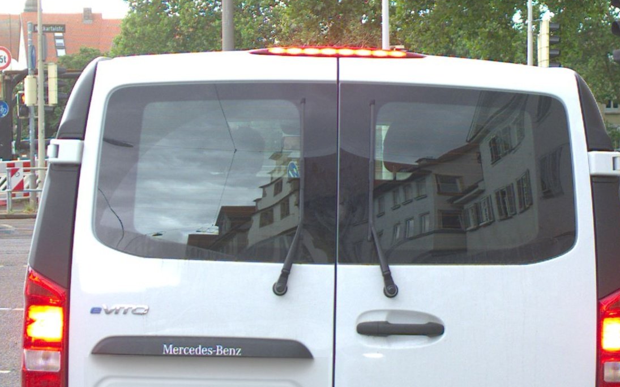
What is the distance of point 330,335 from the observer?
5434 mm

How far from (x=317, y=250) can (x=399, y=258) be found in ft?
0.78

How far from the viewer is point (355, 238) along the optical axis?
5.48 metres

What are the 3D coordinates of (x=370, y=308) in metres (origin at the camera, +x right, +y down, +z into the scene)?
(0.17, 0.32, 5.43)

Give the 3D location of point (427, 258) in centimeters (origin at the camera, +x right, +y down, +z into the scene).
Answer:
(33, 18, 542)

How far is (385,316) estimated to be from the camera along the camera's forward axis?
17.8 feet

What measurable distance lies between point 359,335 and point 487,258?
0.42 metres

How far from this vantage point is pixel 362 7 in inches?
1897

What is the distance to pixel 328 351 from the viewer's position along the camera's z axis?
5440 millimetres

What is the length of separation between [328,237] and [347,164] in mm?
211

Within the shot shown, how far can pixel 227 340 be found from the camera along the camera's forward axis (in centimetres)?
543

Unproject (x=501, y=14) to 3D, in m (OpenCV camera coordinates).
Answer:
(4.90, -4.54, 49.61)

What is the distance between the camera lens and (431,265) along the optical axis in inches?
216

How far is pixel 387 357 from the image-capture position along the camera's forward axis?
5420 millimetres

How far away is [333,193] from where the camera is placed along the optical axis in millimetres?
5488
